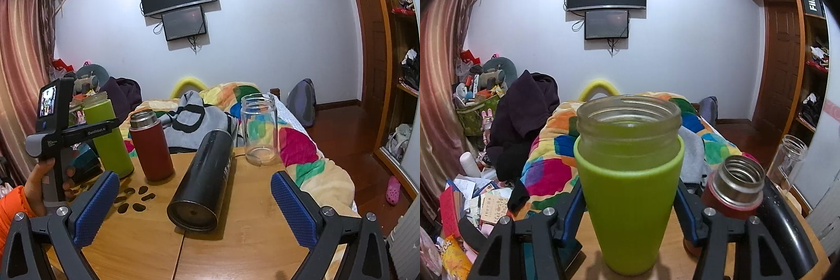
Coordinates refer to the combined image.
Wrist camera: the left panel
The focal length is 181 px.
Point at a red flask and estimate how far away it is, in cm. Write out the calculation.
Pixel: (153, 144)
Edge pixels: (135, 151), (166, 142)
Size in the image = √((166 − 135)² + (151 − 142)²) = 32 px
True size ≈ 5.8 cm
Distance = focal length × true size / size in the image = 181 × 5.8 / 32 = 32.8 cm
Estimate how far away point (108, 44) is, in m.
1.745
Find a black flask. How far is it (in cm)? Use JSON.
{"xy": [204, 186], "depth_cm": 21.0}
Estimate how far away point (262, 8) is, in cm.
143.6
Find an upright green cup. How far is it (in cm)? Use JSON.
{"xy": [114, 153], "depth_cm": 33.9}
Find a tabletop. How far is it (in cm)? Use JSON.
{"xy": [227, 264], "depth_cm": 15.1}
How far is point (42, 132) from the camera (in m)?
0.189
